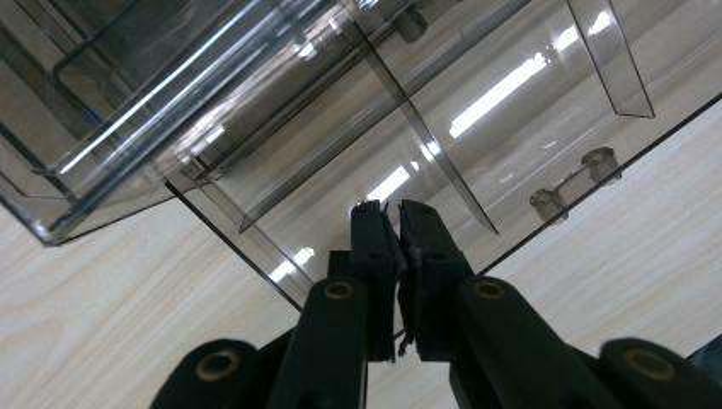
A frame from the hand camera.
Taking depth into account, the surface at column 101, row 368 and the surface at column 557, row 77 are 10.4 inches apart.
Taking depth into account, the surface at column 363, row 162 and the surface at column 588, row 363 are 5.0 inches apart.
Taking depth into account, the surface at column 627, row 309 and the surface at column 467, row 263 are 7.0 inches apart.
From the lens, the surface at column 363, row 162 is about 6.8 inches away.
